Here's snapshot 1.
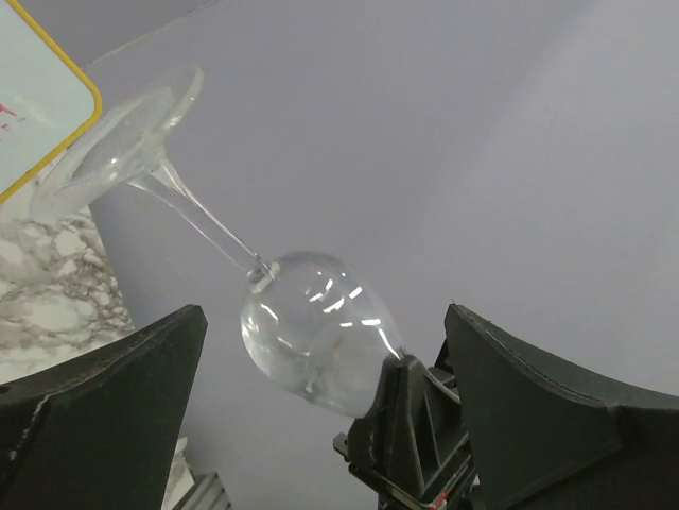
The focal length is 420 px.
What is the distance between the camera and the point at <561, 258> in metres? 0.619 metres
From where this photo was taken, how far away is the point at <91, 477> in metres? 0.081 metres
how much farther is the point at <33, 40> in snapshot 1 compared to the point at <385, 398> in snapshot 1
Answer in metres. 0.138 metres
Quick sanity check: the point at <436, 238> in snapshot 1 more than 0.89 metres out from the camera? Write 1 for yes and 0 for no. 0
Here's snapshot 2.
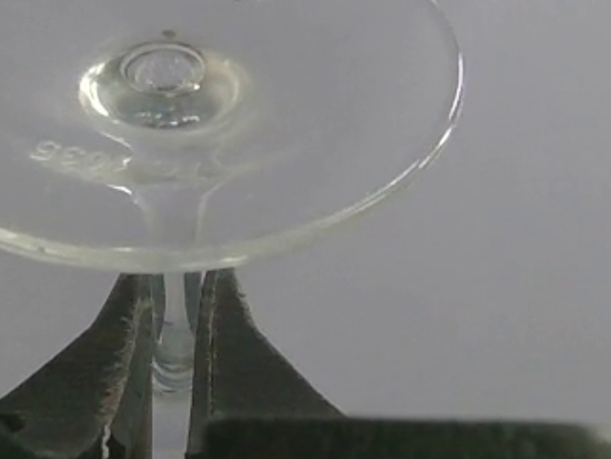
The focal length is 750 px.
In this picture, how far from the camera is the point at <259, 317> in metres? 0.656 metres
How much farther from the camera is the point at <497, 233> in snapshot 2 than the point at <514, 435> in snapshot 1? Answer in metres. 0.558 metres
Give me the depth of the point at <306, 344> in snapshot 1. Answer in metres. 0.195 metres
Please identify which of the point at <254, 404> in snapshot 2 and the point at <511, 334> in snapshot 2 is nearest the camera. The point at <254, 404> in snapshot 2
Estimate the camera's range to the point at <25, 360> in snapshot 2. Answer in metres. 0.663 metres
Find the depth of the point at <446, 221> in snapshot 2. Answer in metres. 0.645 metres
